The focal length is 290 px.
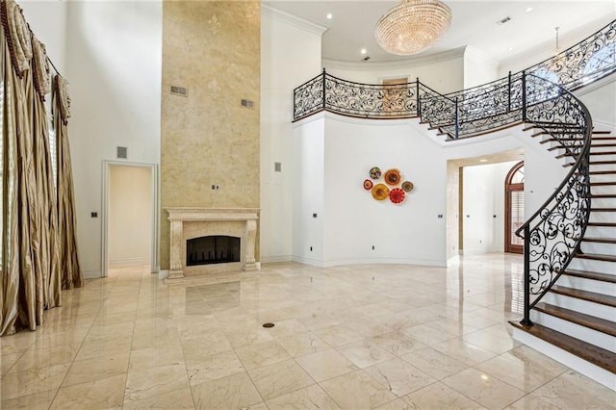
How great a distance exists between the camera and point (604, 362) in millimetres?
2365

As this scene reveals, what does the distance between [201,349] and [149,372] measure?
0.51 m

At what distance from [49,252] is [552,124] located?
9.19 metres

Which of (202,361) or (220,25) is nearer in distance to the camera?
(202,361)

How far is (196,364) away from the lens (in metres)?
2.64

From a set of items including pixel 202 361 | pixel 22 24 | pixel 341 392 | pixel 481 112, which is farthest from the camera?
pixel 481 112

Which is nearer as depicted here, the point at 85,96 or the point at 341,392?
the point at 341,392

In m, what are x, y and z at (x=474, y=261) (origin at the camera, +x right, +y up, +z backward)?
(4.82, -1.62, -8.48)

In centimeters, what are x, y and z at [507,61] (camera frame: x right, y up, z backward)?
(694, 500, -1023)

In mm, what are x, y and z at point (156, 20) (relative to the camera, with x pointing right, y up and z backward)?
(-3420, 4158, -6637)

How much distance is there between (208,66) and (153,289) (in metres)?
4.73

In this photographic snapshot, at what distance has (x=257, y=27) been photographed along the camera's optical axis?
23.0 ft

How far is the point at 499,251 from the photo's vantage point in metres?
10.3

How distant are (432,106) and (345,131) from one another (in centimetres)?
293

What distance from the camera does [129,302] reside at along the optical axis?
14.6 feet

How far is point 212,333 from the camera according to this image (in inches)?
131

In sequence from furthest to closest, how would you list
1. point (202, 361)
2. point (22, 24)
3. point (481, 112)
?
1. point (481, 112)
2. point (22, 24)
3. point (202, 361)

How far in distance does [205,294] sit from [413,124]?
21.1ft

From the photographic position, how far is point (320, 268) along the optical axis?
23.3 feet

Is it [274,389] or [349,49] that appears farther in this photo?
[349,49]

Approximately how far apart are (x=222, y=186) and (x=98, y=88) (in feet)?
10.5

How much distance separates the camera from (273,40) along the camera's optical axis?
797 centimetres

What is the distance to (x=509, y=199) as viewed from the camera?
33.6 feet
